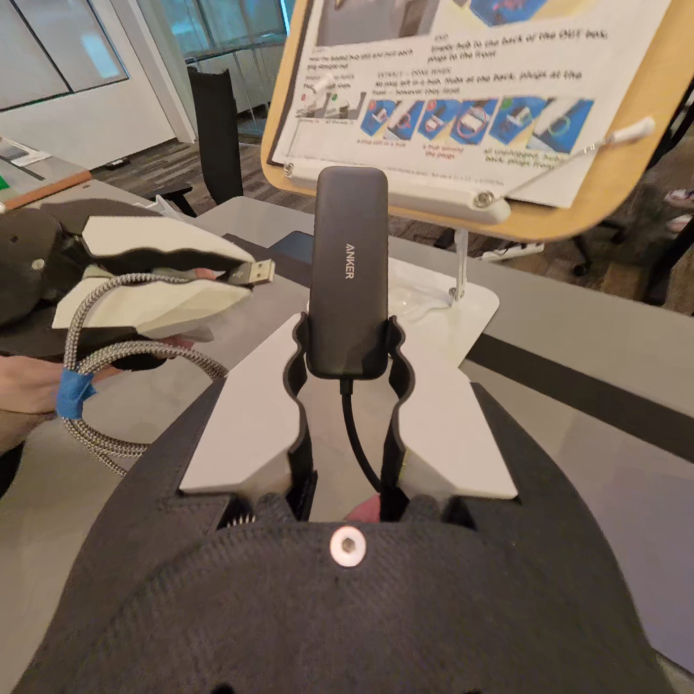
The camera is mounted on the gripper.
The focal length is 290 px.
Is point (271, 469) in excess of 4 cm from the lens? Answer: Yep
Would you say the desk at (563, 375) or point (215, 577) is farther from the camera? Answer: The desk at (563, 375)
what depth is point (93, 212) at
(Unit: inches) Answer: 6.3 in
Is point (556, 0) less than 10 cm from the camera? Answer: Nope
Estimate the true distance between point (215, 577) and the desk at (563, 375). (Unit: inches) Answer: 14.0 in
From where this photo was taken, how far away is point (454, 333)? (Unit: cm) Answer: 35.3 cm
